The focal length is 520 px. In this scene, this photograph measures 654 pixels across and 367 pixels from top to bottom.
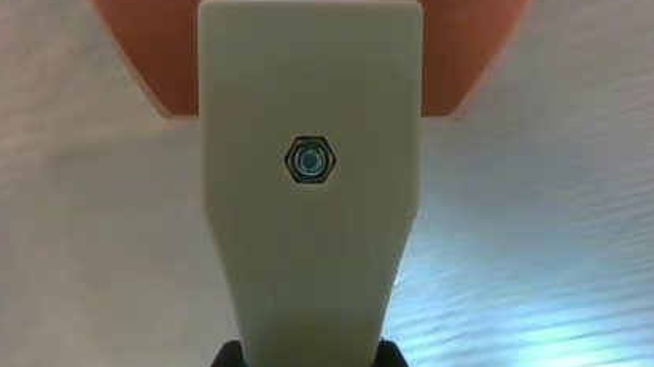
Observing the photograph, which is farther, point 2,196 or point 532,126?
point 2,196

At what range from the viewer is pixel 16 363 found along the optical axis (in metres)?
0.273

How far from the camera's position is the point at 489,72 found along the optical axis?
0.720 ft

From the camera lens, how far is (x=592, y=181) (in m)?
0.220

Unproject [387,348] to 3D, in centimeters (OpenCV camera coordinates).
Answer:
(1.0, 2.8, 8.8)

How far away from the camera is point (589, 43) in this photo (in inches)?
8.39

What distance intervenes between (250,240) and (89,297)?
22.1cm

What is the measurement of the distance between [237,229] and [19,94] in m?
0.229

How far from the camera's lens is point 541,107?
0.718 feet

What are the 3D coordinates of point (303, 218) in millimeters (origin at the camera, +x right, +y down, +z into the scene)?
(-3, 5, 75)

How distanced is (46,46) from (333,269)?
231 millimetres

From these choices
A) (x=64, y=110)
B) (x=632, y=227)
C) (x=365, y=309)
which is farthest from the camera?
(x=64, y=110)

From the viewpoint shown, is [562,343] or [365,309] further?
[562,343]

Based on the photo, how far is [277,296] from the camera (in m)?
0.078

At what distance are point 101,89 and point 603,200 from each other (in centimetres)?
23.3

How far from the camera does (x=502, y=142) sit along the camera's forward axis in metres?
0.223

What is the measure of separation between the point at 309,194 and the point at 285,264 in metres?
0.011

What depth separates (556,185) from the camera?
0.223 metres

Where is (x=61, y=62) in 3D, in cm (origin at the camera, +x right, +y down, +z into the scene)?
(-12.8, -5.8, 24.6)

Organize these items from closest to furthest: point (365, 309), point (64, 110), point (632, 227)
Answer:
point (365, 309), point (632, 227), point (64, 110)

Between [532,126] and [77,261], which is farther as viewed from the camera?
[77,261]

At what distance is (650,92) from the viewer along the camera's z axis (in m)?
0.212

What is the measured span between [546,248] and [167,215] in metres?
0.175
